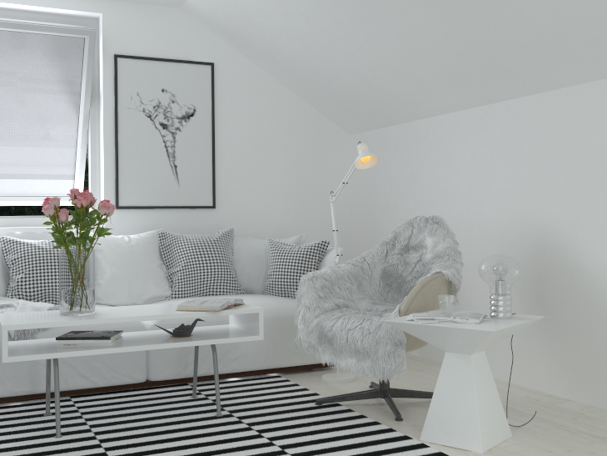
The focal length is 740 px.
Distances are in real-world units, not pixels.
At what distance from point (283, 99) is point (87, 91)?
1.46m

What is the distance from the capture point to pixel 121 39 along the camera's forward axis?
16.9ft

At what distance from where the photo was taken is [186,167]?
5.34 meters

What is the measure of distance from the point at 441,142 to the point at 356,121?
967mm

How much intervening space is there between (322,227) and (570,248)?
2.36 meters

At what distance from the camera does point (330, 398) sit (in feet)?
12.5

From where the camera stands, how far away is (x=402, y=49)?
429 centimetres

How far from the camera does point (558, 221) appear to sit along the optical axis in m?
3.89

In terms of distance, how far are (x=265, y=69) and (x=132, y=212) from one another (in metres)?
1.46

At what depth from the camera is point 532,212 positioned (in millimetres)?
4061

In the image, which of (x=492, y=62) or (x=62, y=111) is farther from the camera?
(x=62, y=111)

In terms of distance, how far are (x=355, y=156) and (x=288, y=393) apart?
7.82 feet

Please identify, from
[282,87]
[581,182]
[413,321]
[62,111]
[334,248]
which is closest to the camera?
[413,321]

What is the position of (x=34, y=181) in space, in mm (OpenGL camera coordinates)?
(-1940, 337, -5348)

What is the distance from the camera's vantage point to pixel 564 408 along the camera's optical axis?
12.0 ft

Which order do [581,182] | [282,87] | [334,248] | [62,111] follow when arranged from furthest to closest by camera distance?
[282,87] > [62,111] > [334,248] > [581,182]

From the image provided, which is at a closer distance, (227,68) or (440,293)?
(440,293)

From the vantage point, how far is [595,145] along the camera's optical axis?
365cm

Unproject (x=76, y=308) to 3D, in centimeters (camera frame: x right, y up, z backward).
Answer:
(-106, -37, -348)

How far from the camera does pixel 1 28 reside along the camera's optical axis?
4718 mm

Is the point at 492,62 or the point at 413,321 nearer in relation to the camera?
the point at 413,321

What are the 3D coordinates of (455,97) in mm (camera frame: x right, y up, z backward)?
(933, 801, -4495)

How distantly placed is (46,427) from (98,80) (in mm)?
2644
